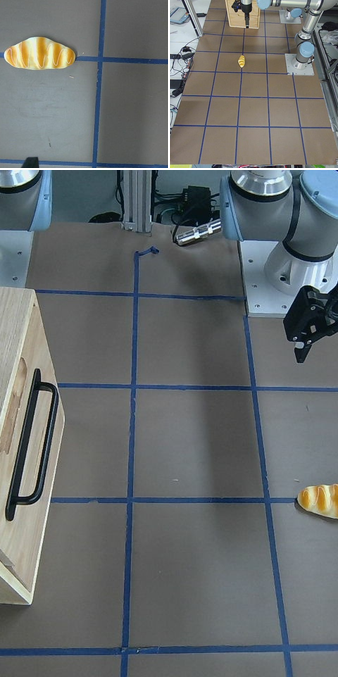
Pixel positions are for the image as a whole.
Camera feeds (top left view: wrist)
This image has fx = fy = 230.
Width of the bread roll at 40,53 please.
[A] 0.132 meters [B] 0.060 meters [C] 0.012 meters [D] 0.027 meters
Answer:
[B]
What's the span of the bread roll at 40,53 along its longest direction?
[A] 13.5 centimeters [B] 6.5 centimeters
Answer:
[A]
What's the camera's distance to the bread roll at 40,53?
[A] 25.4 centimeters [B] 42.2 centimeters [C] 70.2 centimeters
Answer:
[B]
